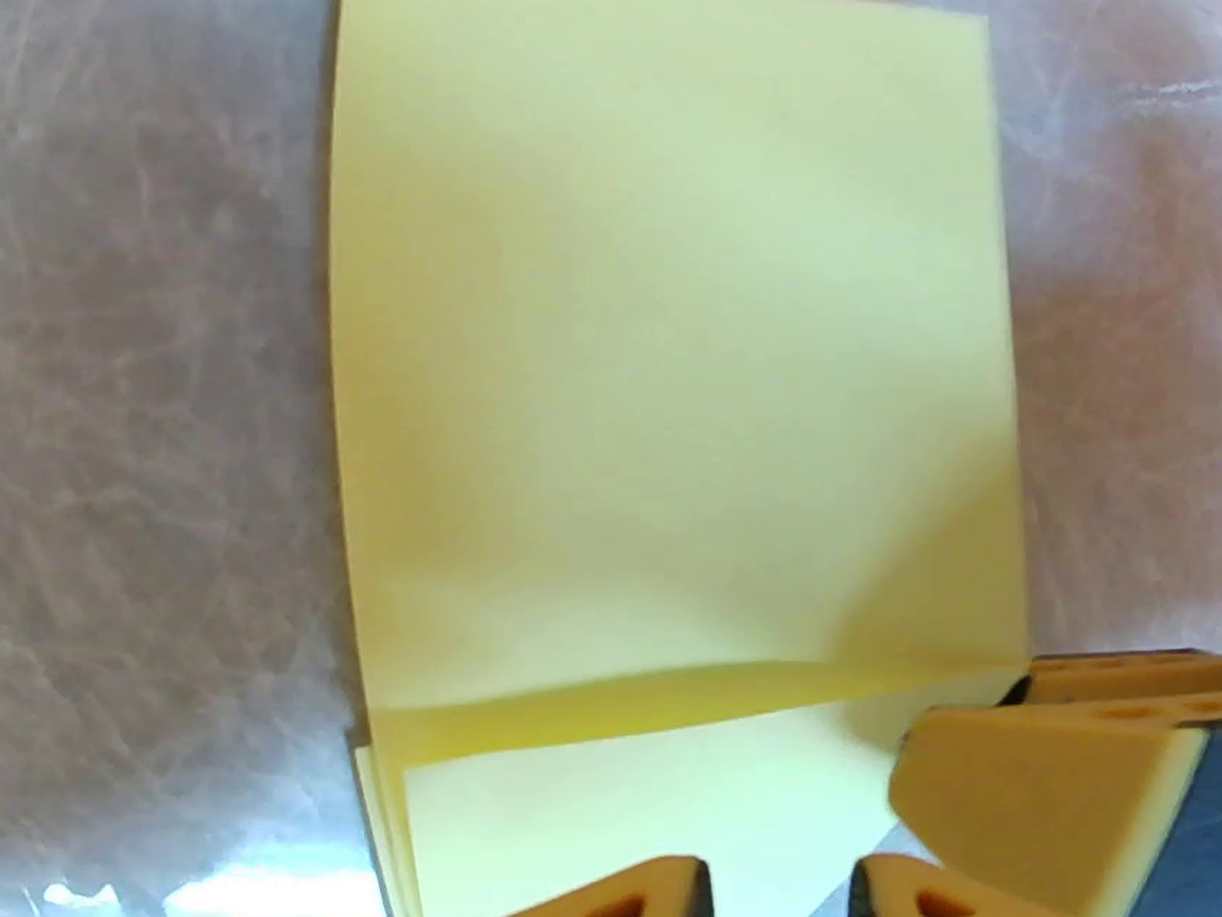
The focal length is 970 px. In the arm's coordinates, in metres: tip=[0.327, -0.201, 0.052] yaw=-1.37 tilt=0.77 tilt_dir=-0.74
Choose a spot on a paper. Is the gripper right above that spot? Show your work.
Paper: pixel (675, 327)
Spot straight below the gripper: (539, 742)
Error right in the picture ≈ 0.023 m
Error up in the picture ≈ 0.053 m
Picture right, in the arm's axes = (cos(yaw), sin(yaw)) = (cos(-1.37), sin(-1.37)) = (0.199, -0.980)
Picture up, in the arm's axes = (-sin(yaw), cos(yaw)) = (0.980, 0.199)
Move = error right * picture right + error up * picture up = 0.023 * (0.199, -0.980) + 0.053 * (0.980, 0.199) = (0.057, -0.012) m
New position = tip + move = (0.327, -0.201) + (0.057, -0.012) = (0.384, -0.213) m
Distance to move = sqrt(0.057^2 + (-0.012)^2) = 0.058 m
Lined up (within 0.02 m)? 0.058 >= 0.02, so no
